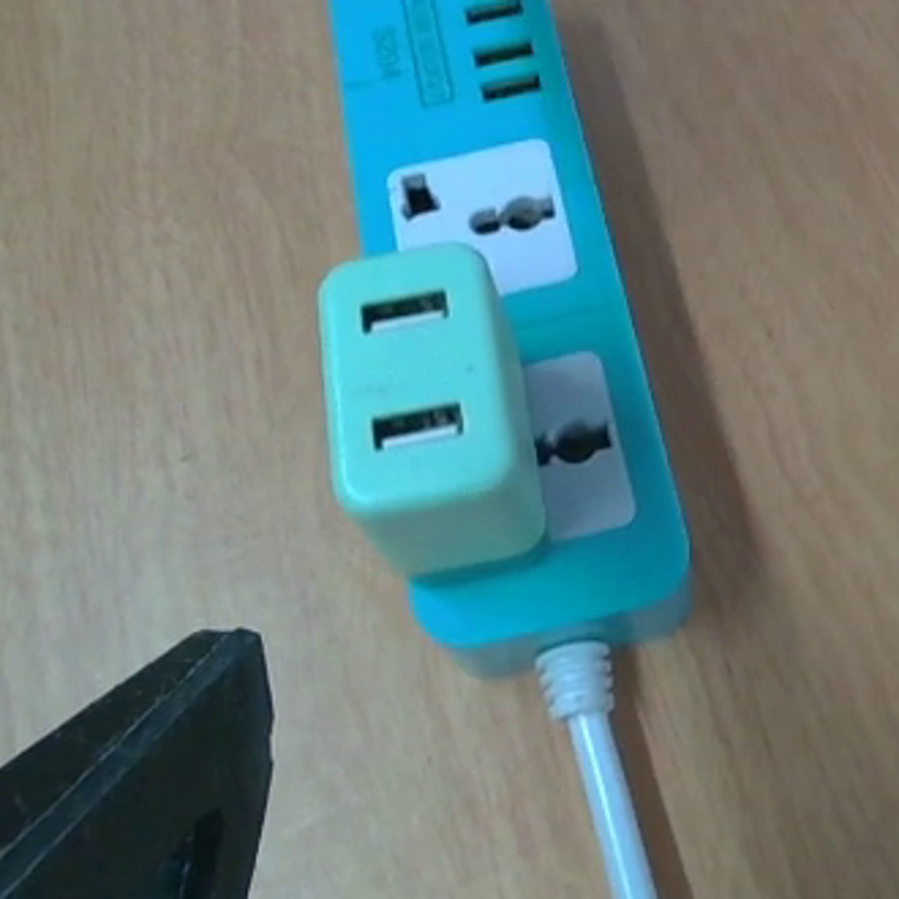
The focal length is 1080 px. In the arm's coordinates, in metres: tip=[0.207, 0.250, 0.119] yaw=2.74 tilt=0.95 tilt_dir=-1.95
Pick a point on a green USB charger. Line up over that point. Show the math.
Green USB charger: at (431, 450)
Where the gripper would land: (621, 782)
Offset right in the picture ≈ -0.024 m
Offset up in the picture ≈ 0.036 m
Picture right, in the arm's axes = (cos(yaw), sin(yaw)) = (cos(2.74), sin(2.74)) = (-0.920, 0.391)
Picture up, in the arm's axes = (-sin(yaw), cos(yaw)) = (-0.391, -0.920)
Move = offset right · picture right + offset up · picture up = -0.024 · (-0.920, 0.391) + 0.036 · (-0.391, -0.920) = (0.008, -0.043) m
Target = tip + move = (0.207, 0.250) + (0.008, -0.043) = (0.215, 0.207) m
Length of the move = √(0.008² + (-0.043)²) = 0.044 m
Lined up already (within 0.02 m)? 0.044 ≥ 0.02, so no
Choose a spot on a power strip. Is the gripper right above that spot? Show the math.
Power strip: at (461, 123)
Where the gripper would land: (621, 782)
Offset right in the picture ≈ -0.033 m
Offset up in the picture ≈ 0.125 m
Picture right, in the arm's axes = (cos(yaw), sin(yaw)) = (cos(2.74), sin(2.74)) = (-0.920, 0.391)
Picture up, in the arm's axes = (-sin(yaw), cos(yaw)) = (-0.391, -0.920)
Move = offset right · picture right + offset up · picture up = -0.033 · (-0.920, 0.391) + 0.125 · (-0.391, -0.920) = (-0.019, -0.128) m
Target = tip + move = (0.207, 0.250) + (-0.019, -0.128) = (0.188, 0.122) m
Length of the move = √((-0.019)² + (-0.128)²) = 0.129 m
Lined up (within 0.02 m)? 0.129 ≥ 0.02, so no
